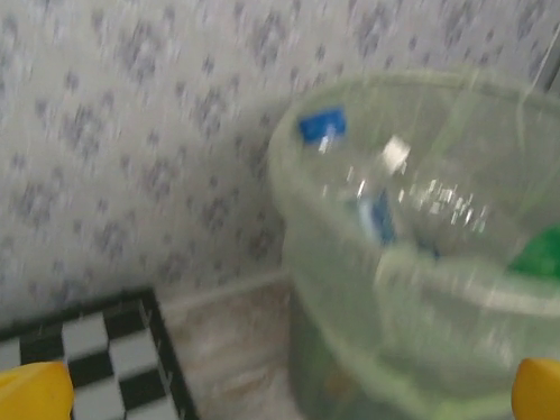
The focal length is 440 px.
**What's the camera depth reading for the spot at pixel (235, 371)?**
46.6cm

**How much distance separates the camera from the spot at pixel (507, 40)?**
54.4cm

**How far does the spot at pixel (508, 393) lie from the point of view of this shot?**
24.6cm

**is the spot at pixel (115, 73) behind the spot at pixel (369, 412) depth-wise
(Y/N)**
Y

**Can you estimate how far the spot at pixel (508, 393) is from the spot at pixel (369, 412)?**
10.5cm

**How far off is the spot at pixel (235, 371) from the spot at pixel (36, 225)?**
24.8cm

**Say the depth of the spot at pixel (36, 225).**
42.4cm

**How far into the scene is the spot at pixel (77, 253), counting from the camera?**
46.2cm

